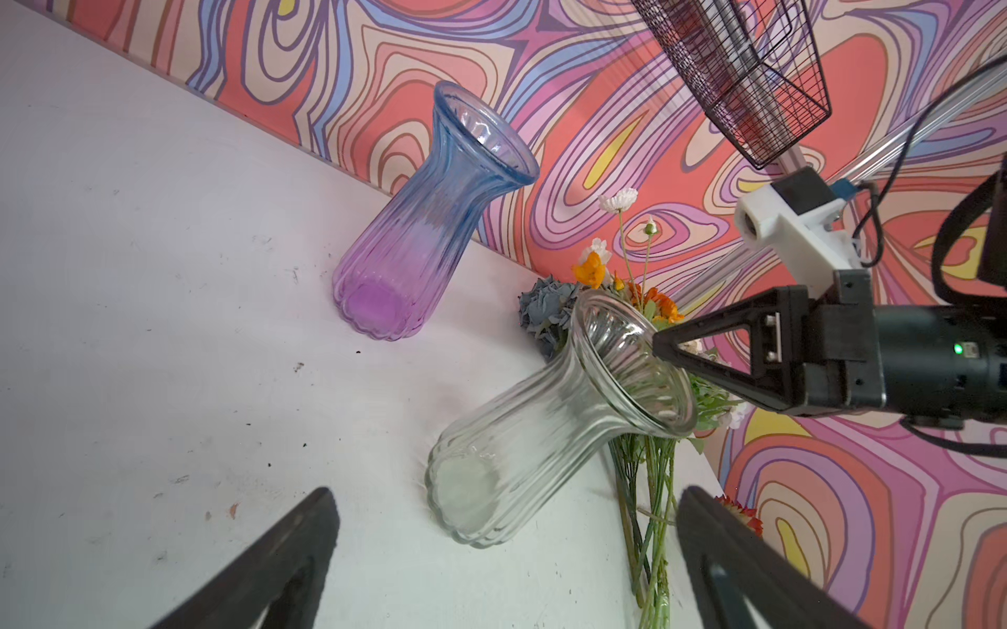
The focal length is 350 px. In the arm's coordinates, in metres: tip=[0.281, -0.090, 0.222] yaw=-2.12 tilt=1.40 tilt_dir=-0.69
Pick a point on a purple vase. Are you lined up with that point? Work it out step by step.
Purple vase: at (396, 267)
Spot straight below the gripper: below the image
Offset right in the image ≈ -0.027 m
Offset up in the image ≈ 0.226 m
Image right, in the arm's axes = (cos(yaw), sin(yaw)) = (cos(-2.12), sin(-2.12)) = (-0.522, -0.853)
Image up, in the arm's axes = (-sin(yaw), cos(yaw)) = (0.853, -0.522)
Move = offset right × image right + offset up × image up = -0.027 × (-0.522, -0.853) + 0.226 × (0.853, -0.522) = (0.207, -0.095) m
New position = tip + move = (0.281, -0.090) + (0.207, -0.095) = (0.488, -0.185) m
Length of the move = √(0.207² + (-0.095)²) = 0.228 m
Lined up (within 0.02 m)? 0.228 ≥ 0.02, so no
